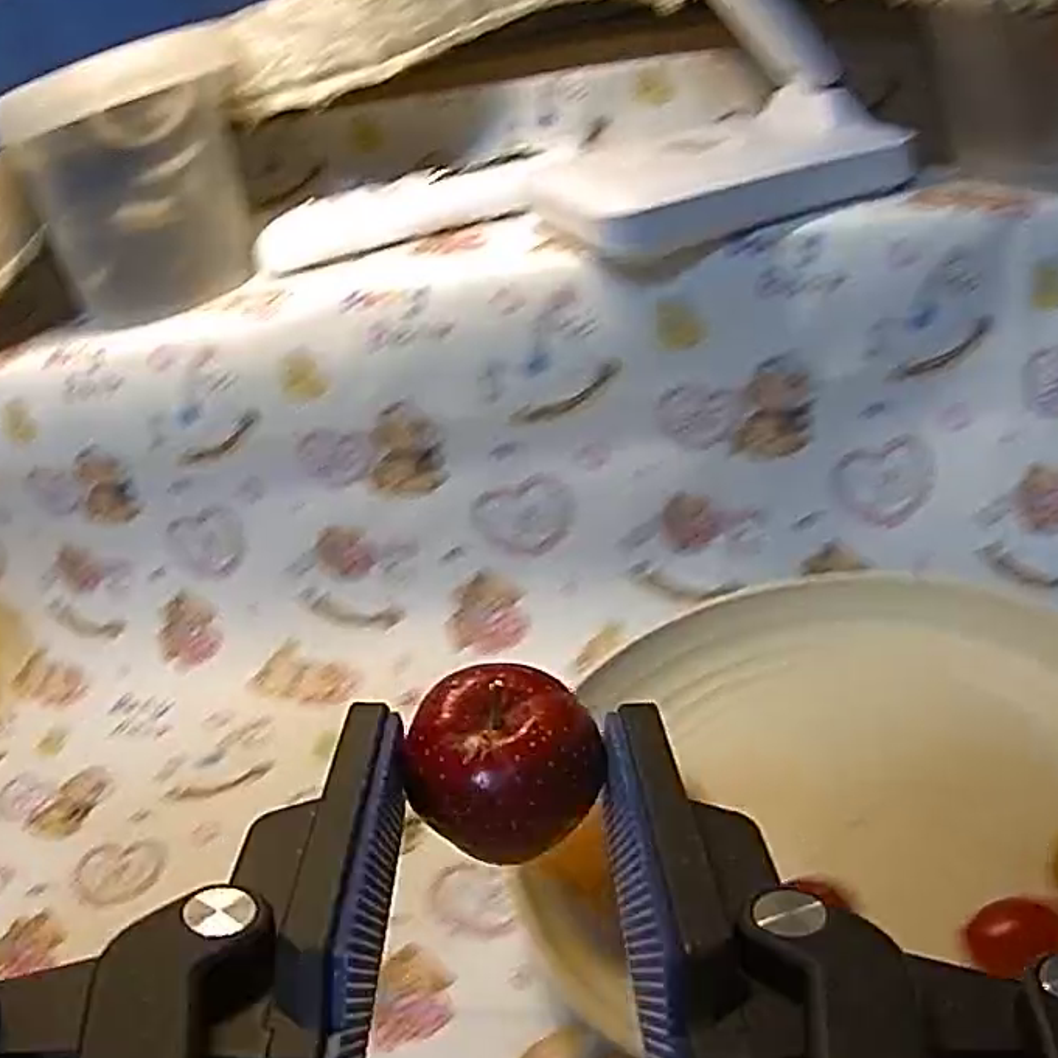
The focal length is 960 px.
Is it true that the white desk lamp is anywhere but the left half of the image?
yes
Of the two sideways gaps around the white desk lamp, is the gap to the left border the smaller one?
no
